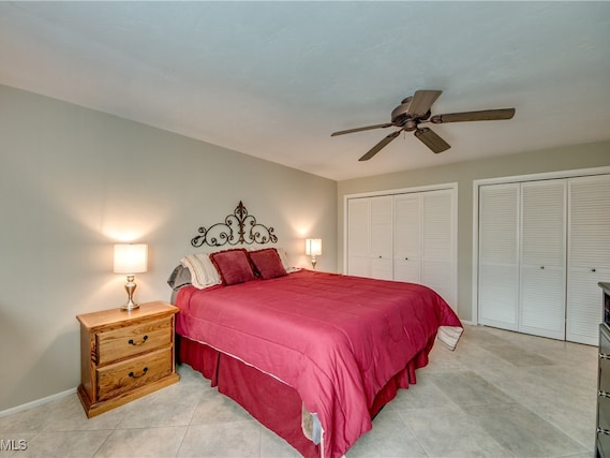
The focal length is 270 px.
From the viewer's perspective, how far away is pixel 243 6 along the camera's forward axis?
4.15 feet

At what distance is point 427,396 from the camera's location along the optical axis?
2238 millimetres

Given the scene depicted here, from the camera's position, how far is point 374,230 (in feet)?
16.3

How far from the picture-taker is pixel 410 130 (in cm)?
217

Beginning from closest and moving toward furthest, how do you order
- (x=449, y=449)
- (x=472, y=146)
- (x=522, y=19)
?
1. (x=522, y=19)
2. (x=449, y=449)
3. (x=472, y=146)

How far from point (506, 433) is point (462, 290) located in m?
2.50

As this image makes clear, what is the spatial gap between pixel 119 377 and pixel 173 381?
45 cm

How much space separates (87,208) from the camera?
2263 millimetres

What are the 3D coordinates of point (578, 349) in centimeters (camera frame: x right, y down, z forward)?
(312, 138, 320)

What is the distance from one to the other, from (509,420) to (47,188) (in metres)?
3.88

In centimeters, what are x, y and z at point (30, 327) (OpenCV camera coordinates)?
(-210, 75, 199)

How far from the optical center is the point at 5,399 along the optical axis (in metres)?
1.88

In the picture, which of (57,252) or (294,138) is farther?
(294,138)

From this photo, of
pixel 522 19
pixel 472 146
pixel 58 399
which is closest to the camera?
pixel 522 19

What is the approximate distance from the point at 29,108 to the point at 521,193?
5304 mm

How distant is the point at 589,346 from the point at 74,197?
18.4 feet

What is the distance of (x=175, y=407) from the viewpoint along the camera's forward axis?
2.03 meters

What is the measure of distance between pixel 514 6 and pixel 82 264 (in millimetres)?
3331

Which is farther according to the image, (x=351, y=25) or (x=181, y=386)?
(x=181, y=386)

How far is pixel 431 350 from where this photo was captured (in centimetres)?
311

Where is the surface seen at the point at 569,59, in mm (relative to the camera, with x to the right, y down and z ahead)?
(1631, -1046, 1724)

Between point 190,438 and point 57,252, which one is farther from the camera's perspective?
point 57,252

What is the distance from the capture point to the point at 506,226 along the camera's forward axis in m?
3.81
